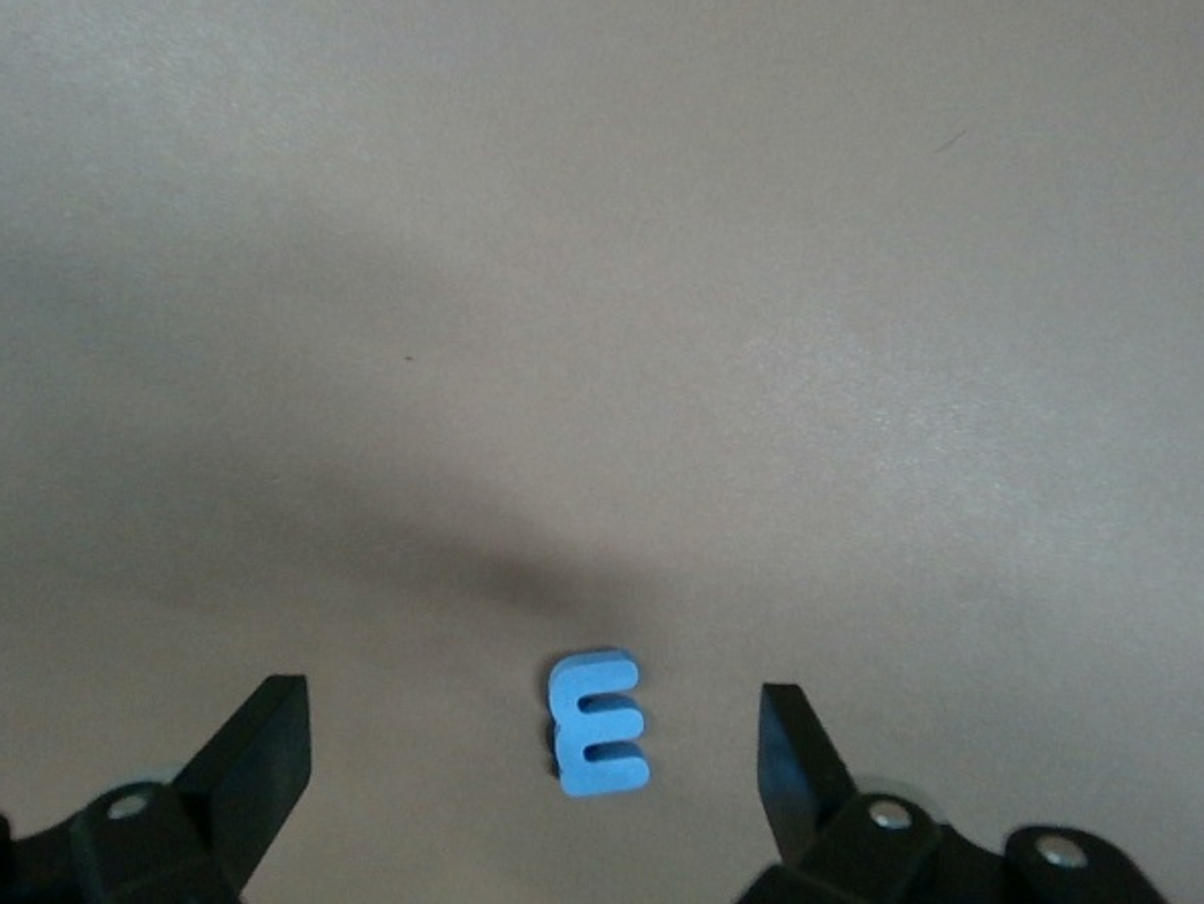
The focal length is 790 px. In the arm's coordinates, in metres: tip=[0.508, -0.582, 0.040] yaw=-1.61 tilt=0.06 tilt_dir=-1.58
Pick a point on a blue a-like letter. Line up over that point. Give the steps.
Blue a-like letter: at (599, 722)
Spot straight below the gripper: (535, 641)
Gap right in the picture ≈ 0.016 m
Gap up in the picture ≈ -0.020 m
Picture right, in the arm's axes = (cos(yaw), sin(yaw)) = (cos(-1.61), sin(-1.61)) = (-0.039, -0.999)
Picture up, in the arm's axes = (-sin(yaw), cos(yaw)) = (0.999, -0.039)
Move = gap right * picture right + gap up * picture up = 0.016 * (-0.039, -0.999) + (-0.020) * (0.999, -0.039) = (-0.021, -0.015) m
Target = tip + move = (0.508, -0.582) + (-0.021, -0.015) = (0.487, -0.597) m
Distance to move = sqrt((-0.021)^2 + (-0.015)^2) = 0.026 m
Lined up before moving (within 0.02 m)? 0.026 >= 0.02, so no
